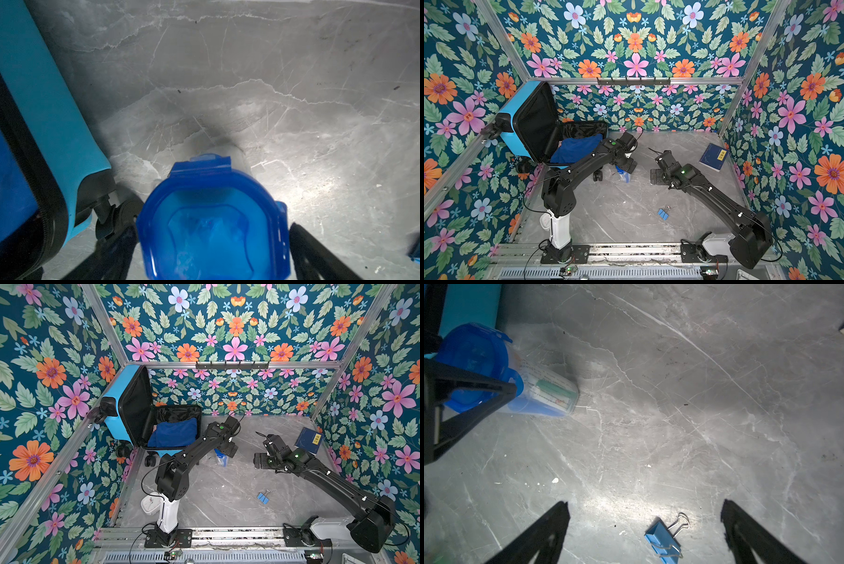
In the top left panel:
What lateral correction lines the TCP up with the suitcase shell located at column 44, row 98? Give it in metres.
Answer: 0.186 metres left
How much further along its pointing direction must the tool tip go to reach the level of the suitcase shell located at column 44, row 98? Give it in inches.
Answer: About 4.7 inches
